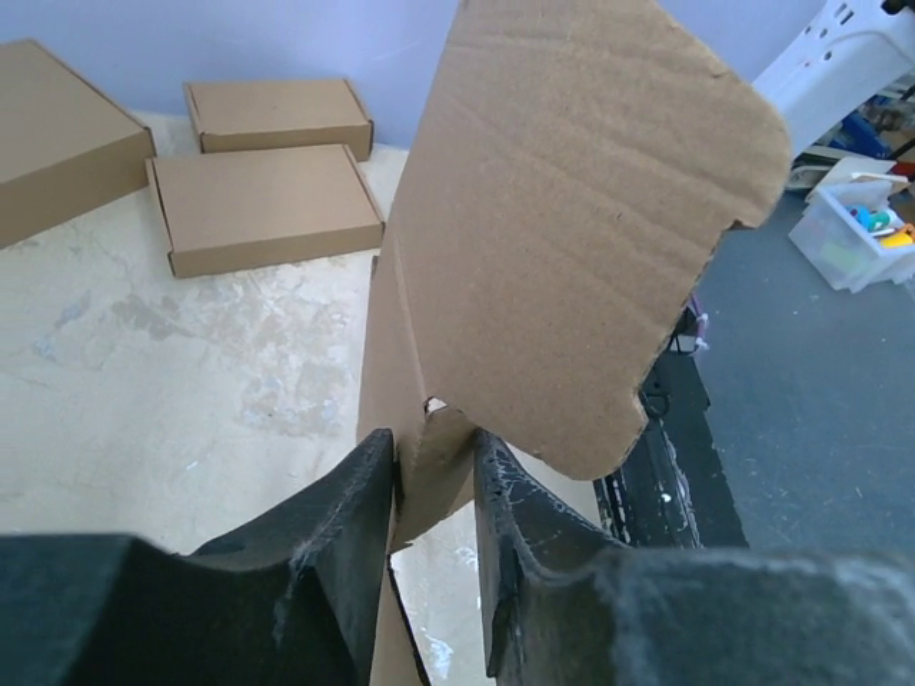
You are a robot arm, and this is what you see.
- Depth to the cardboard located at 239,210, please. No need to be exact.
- Around 53 cm
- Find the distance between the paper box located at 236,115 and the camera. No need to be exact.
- Around 58 cm
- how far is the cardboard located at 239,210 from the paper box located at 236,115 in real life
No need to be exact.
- Around 13 cm
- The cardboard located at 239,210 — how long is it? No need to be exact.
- Around 20 cm
